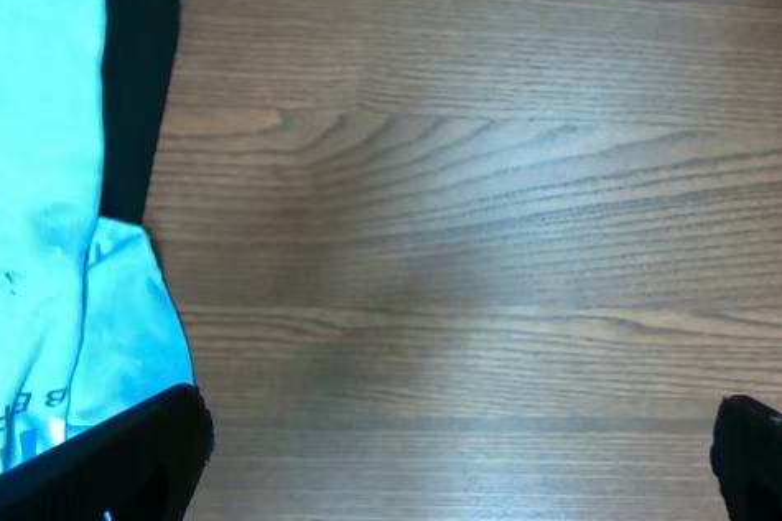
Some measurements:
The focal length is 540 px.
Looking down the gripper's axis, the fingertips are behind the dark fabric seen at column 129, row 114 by 24 cm.
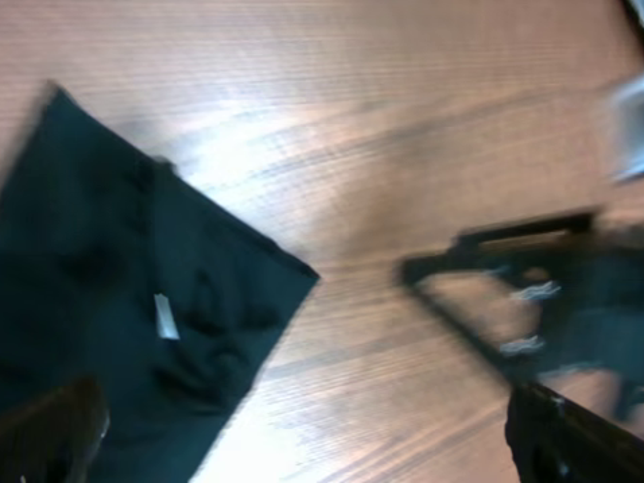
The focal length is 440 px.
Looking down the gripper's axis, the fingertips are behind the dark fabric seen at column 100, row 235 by 19 cm.
